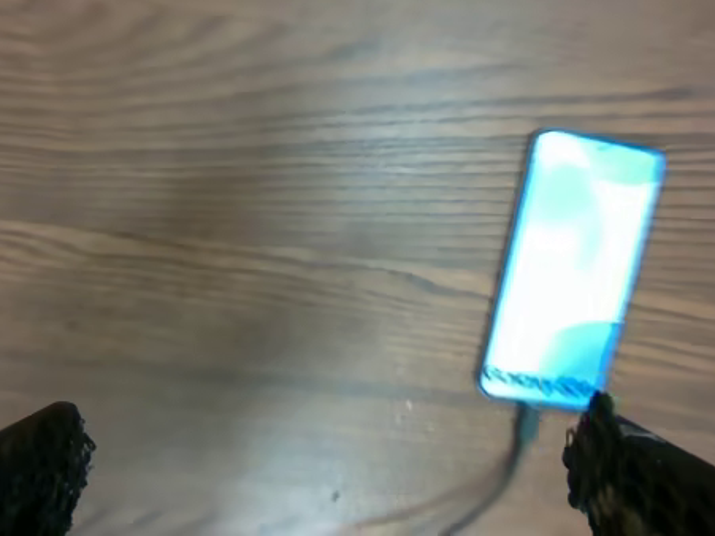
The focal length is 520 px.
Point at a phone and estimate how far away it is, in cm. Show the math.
Position in the image: (595, 176)
Edge pixels: (541, 404), (601, 138)
Size in the image = √((601 - 541)² + (404 - 138)²) = 273 px
Actual size ≈ 15.7 cm
Distance from the camera = focal length × actual size / size in the image = 520 × 15.7 / 273 = 29.9 cm
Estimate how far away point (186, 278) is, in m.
0.289
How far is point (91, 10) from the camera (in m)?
0.268
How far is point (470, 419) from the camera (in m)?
0.312
